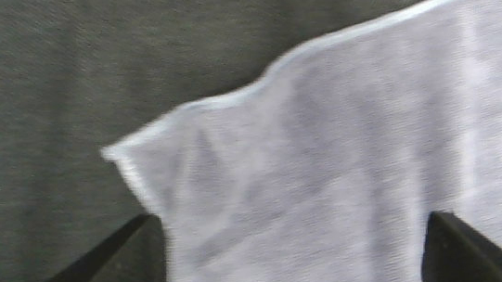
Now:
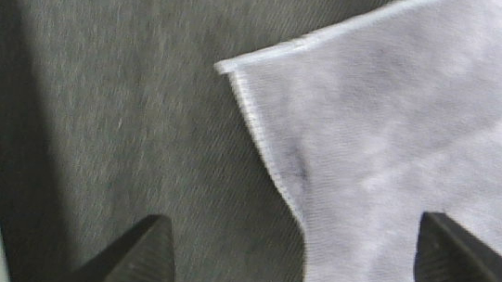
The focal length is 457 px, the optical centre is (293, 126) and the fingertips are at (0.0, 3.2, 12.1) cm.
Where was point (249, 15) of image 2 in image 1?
[179, 54]
